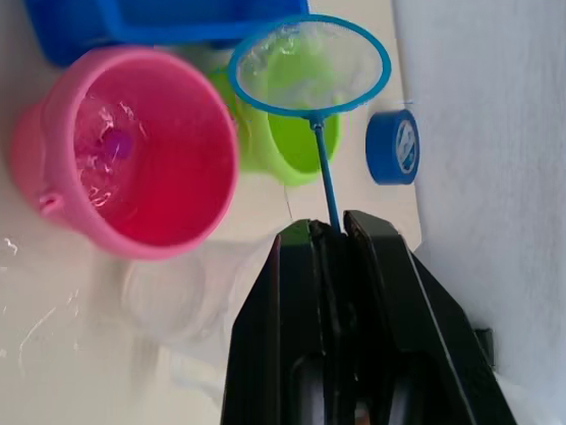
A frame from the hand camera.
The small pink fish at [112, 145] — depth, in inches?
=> Depth: 10.1 inches.
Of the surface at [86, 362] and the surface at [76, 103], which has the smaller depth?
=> Should be the surface at [76, 103].
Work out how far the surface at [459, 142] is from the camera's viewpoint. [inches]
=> Looks like 29.4 inches.
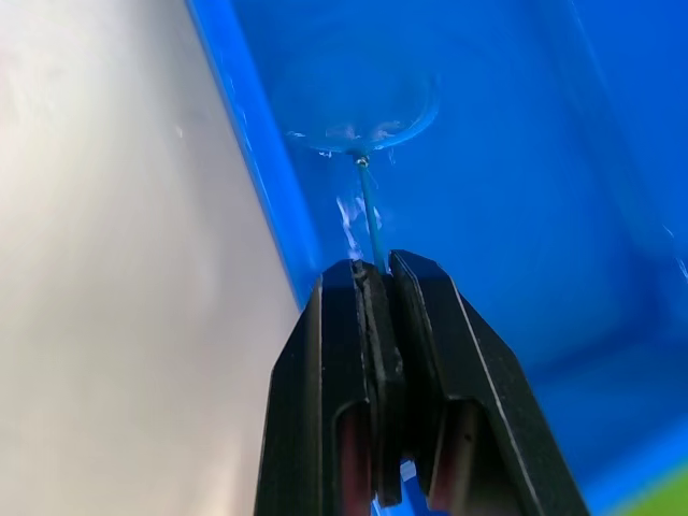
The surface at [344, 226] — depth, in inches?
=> Depth: 6.4 inches.
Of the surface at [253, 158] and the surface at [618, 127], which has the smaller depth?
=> Should be the surface at [253, 158].
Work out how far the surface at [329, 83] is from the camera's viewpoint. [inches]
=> Looks like 6.5 inches.
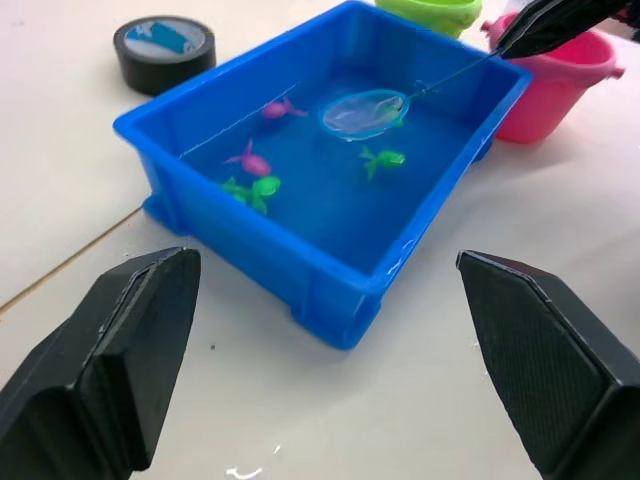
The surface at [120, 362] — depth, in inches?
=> Depth: 2.3 inches.
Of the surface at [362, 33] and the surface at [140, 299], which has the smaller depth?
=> Should be the surface at [140, 299].
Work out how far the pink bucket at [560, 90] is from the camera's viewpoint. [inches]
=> Looks like 13.2 inches.
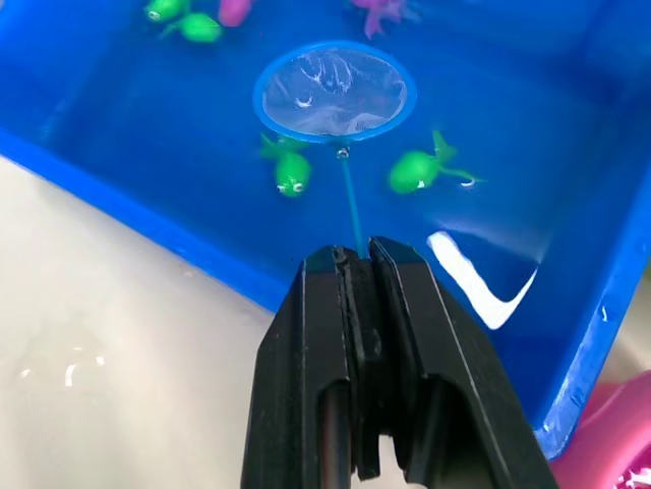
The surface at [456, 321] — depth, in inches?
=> Depth: 2.5 inches.
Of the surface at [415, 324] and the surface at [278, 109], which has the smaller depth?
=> Should be the surface at [415, 324].
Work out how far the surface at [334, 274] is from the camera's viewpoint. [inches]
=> Looks like 2.8 inches.
